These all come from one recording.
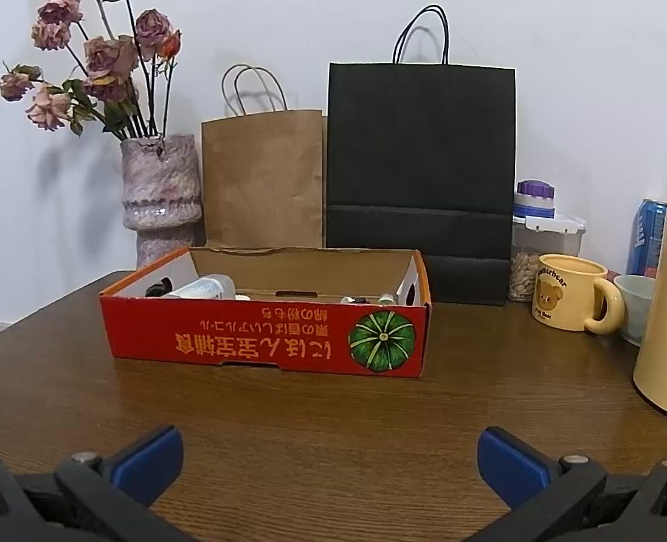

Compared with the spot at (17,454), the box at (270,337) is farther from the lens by 139 mm.
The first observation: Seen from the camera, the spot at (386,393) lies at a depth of 378 mm.
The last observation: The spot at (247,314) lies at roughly 404 mm from the camera.
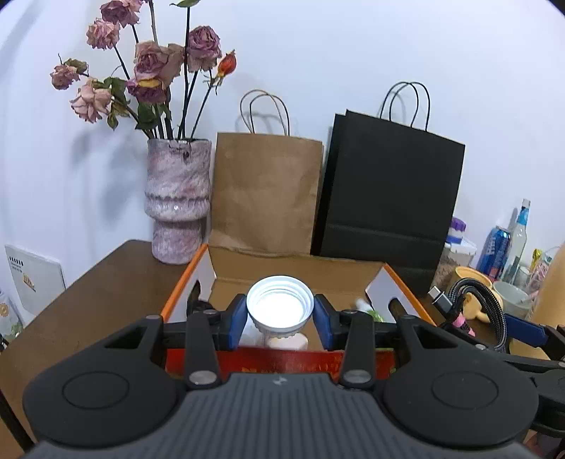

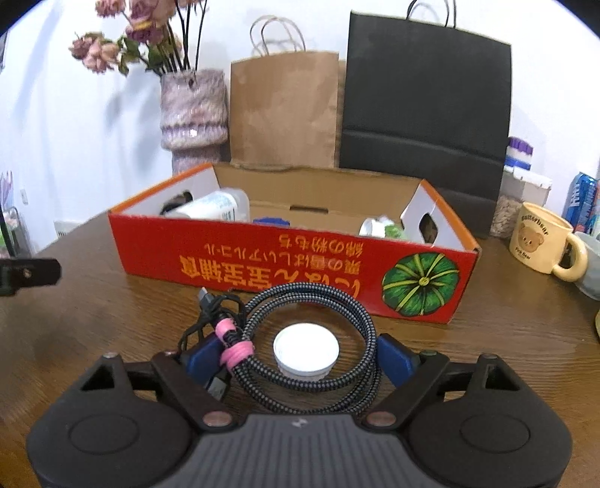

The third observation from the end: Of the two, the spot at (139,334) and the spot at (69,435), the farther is the spot at (139,334).
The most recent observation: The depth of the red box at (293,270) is 211 mm.
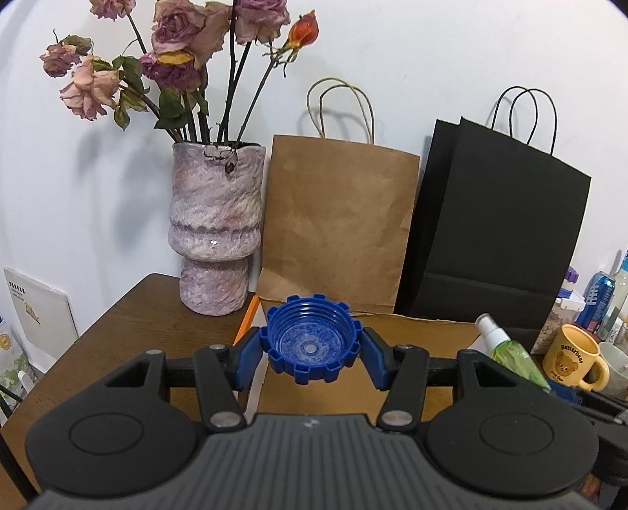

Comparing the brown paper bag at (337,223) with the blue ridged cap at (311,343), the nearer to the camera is the blue ridged cap.
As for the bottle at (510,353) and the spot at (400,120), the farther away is the spot at (400,120).
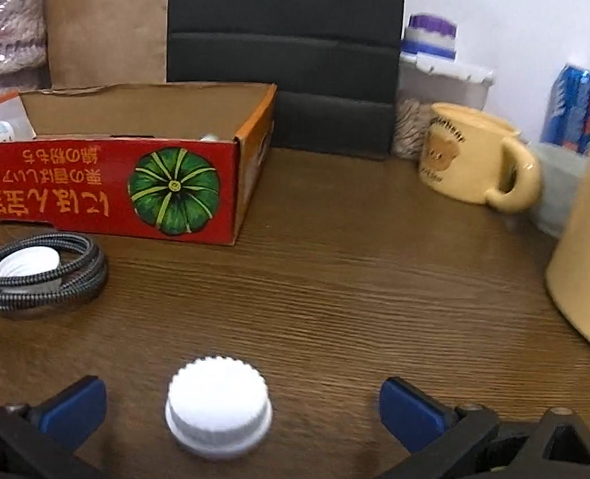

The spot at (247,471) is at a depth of 136 mm.
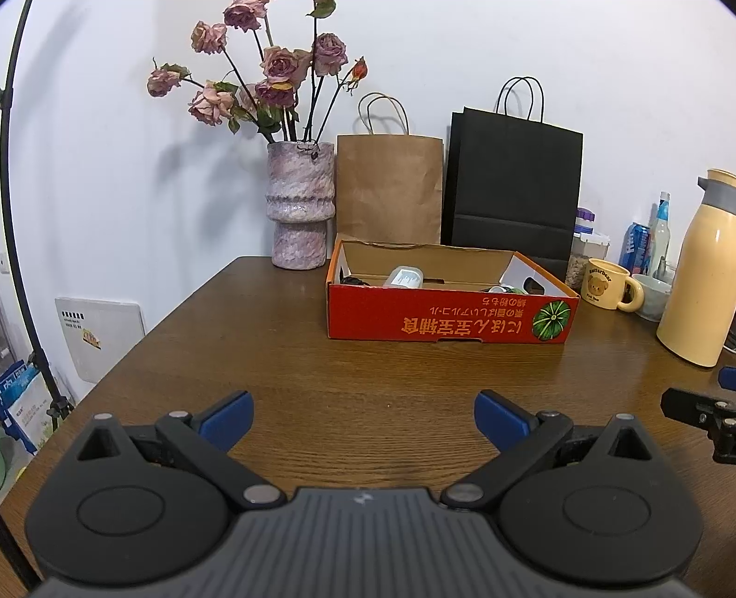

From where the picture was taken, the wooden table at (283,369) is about 350 mm away.
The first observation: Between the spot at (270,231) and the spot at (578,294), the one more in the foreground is the spot at (578,294).
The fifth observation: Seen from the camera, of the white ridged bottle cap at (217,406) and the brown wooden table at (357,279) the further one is the brown wooden table.
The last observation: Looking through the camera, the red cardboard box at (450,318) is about 405 mm away.
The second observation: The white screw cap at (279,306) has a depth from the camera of 149 mm.
